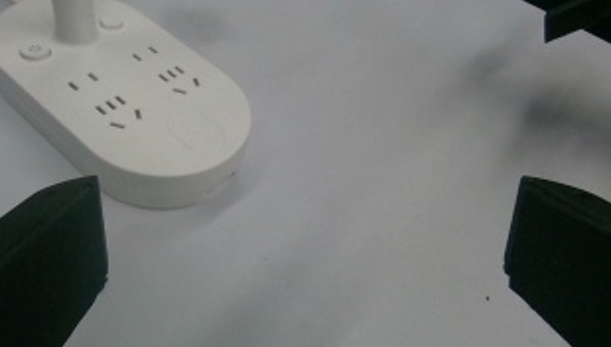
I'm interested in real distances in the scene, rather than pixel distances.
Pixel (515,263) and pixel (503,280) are 0.19 metres apart.
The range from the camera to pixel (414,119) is 0.34 metres.
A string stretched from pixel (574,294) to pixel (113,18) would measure 0.28 metres.
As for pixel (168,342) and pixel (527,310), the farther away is pixel (527,310).
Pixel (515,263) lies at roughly 0.09 metres from the camera.
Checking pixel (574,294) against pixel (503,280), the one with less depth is pixel (574,294).
